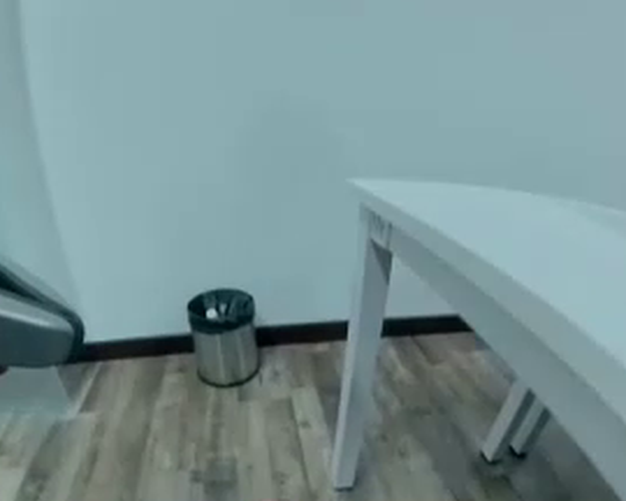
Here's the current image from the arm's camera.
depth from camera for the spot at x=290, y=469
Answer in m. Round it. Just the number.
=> 0.85
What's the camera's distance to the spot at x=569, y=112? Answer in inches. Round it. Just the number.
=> 53
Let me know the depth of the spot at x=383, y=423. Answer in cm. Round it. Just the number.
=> 103
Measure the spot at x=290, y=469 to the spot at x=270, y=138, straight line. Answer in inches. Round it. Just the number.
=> 41
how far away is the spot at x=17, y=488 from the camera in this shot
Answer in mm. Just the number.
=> 673
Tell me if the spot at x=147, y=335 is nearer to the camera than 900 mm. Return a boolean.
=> False
